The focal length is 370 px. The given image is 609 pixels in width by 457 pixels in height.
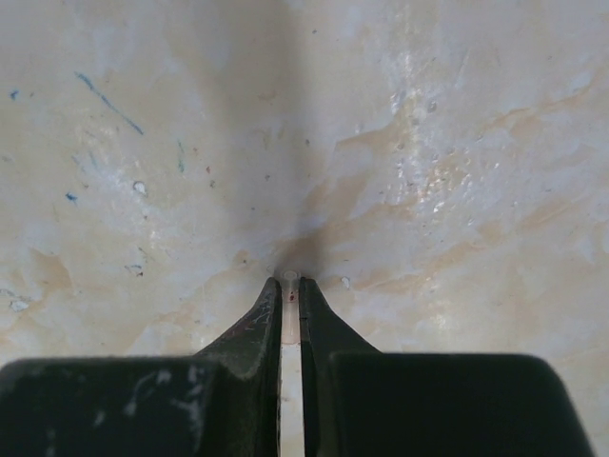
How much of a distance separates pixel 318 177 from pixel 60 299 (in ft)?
0.395

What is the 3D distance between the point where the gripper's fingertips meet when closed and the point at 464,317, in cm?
7.6

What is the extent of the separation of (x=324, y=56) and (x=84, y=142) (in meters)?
0.082

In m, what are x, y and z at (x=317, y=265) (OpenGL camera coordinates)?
(0.005, -0.013, -0.146)

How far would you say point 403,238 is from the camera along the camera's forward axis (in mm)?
140

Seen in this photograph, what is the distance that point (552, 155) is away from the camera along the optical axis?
12.3cm

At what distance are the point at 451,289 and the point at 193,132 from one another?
0.380 feet

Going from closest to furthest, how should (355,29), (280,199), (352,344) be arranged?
(352,344), (355,29), (280,199)

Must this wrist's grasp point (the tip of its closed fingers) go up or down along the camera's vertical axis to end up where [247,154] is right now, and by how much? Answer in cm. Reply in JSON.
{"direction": "up", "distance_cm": 4.6}

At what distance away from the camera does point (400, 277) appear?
5.87 inches

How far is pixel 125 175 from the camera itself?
0.416 ft

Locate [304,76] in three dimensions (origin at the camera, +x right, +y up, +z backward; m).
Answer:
(0.000, 0.046, -0.111)

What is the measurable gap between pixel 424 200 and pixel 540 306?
3.01 inches

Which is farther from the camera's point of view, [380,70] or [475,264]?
[475,264]

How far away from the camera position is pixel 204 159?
12.4cm

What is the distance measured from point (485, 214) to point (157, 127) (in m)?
0.117

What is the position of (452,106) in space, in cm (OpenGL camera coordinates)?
(4.6, 3.9, -11.5)

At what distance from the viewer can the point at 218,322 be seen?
6.36 inches

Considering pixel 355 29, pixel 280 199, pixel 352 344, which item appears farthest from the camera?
pixel 280 199

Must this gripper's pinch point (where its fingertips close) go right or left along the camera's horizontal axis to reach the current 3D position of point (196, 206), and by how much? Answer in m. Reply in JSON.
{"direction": "left", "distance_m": 0.035}

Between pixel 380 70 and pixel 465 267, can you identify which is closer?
pixel 380 70

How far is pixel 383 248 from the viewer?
5.59 inches

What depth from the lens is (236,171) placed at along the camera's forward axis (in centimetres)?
12.6

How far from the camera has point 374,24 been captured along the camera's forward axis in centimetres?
10.4

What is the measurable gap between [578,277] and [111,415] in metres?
0.174

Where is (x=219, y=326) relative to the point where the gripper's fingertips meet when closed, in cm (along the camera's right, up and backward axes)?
(-3.3, -2.1, -1.4)

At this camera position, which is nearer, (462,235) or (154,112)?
(154,112)
